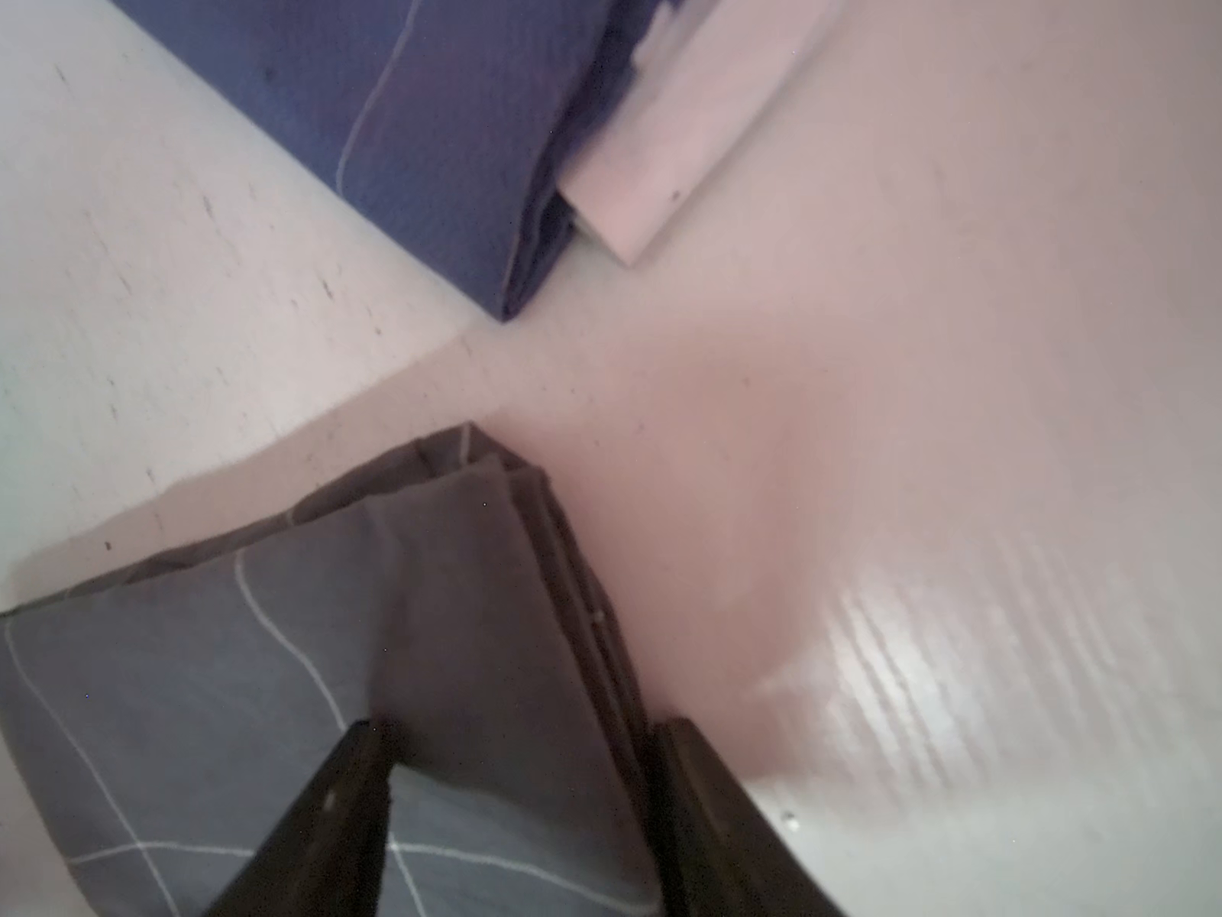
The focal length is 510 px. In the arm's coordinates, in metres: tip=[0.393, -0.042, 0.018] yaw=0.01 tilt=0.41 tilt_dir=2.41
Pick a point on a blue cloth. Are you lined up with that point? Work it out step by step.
Blue cloth: pixel (436, 103)
Going straight down, the gripper lands at: (540, 751)
Error right in the picture ≈ -0.016 m
Error up in the picture ≈ 0.102 m
Picture right, in the arm's axes = (cos(yaw), sin(yaw)) = (cos(0.01), sin(0.01)) = (1.000, 0.010)
Picture up, in the arm's axes = (-sin(yaw), cos(yaw)) = (-0.010, 1.000)
Move = error right · picture right + error up · picture up = -0.016 · (1.000, 0.010) + 0.102 · (-0.010, 1.000) = (-0.017, 0.102) m
Goal = tip + move = (0.393, -0.042) + (-0.017, 0.102) = (0.376, 0.060) m
Distance to move = √((-0.017)² + 0.102²) = 0.103 m
Lined up (within 0.02 m)? 0.103 ≥ 0.02, so no
